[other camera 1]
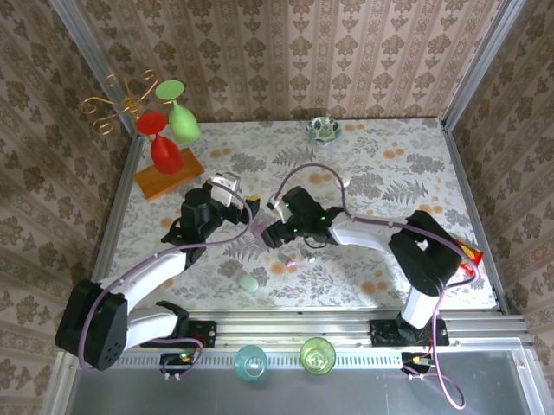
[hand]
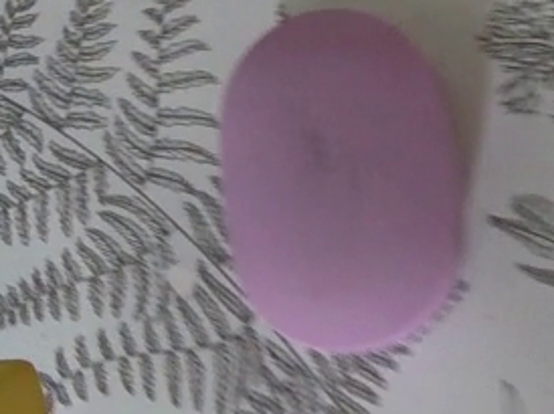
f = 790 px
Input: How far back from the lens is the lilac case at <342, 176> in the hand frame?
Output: Close to 133 mm.
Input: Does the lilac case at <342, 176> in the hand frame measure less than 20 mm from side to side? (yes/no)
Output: No
